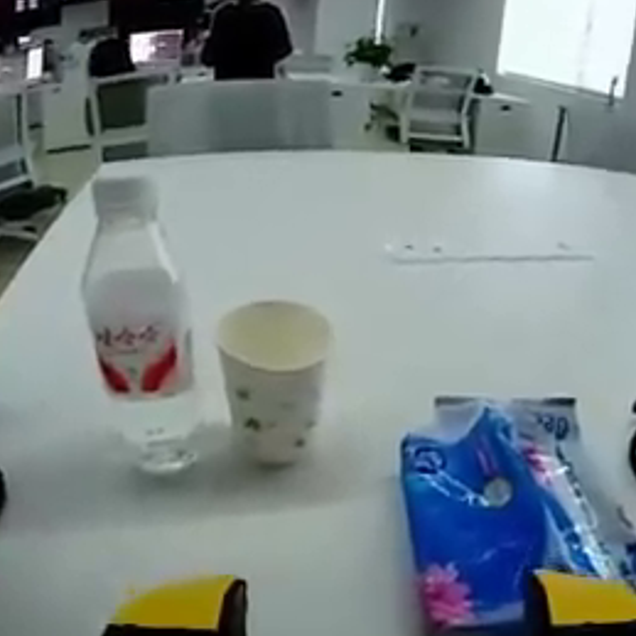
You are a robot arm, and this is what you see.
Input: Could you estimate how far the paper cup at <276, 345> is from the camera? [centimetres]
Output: 31.2 centimetres.
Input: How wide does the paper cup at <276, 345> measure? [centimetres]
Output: 5.1 centimetres.
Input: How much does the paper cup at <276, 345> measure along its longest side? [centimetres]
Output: 9.7 centimetres.
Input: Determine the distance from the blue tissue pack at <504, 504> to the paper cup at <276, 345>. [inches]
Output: 6.4 inches.
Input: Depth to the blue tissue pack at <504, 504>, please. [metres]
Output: 0.259 metres.
